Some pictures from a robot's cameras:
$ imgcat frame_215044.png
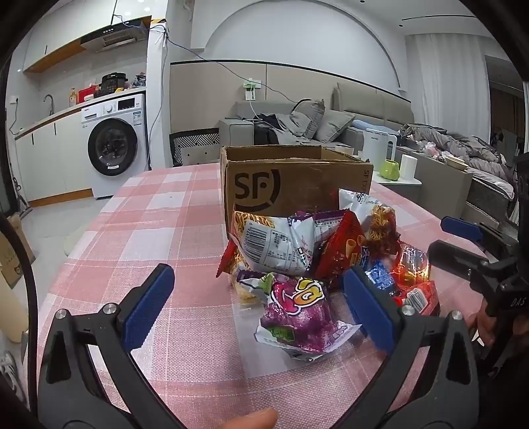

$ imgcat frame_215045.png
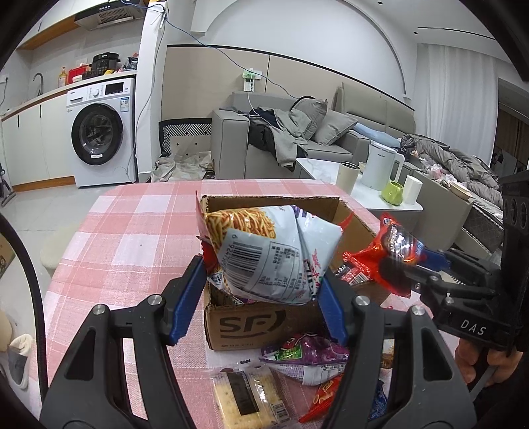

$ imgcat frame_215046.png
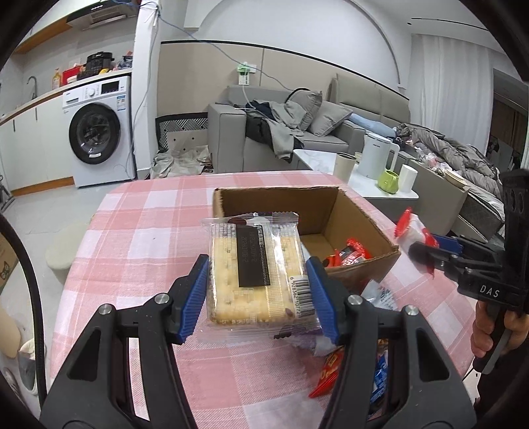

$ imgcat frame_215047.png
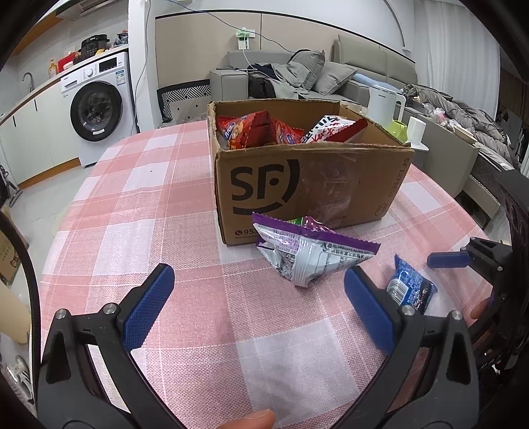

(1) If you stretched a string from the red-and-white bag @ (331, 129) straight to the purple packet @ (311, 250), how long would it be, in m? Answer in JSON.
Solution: {"result_m": 0.139}
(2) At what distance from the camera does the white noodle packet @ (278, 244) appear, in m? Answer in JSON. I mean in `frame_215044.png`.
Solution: {"result_m": 0.135}
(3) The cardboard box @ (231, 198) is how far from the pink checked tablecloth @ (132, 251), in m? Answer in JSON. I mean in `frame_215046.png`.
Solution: {"result_m": 0.204}
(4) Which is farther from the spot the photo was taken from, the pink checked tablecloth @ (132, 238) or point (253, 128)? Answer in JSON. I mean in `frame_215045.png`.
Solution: {"result": "point (253, 128)"}
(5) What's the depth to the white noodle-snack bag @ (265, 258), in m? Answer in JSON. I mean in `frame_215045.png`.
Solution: {"result_m": 0.081}
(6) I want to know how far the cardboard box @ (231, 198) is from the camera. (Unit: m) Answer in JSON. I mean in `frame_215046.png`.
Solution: {"result_m": 0.284}
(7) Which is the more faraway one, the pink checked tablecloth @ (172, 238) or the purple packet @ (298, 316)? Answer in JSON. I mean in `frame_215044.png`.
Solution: {"result": "pink checked tablecloth"}
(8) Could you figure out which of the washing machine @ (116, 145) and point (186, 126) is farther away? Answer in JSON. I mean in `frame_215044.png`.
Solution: {"result": "point (186, 126)"}
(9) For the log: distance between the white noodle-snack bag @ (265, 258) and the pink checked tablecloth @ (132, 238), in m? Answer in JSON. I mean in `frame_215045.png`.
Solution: {"result_m": 0.339}
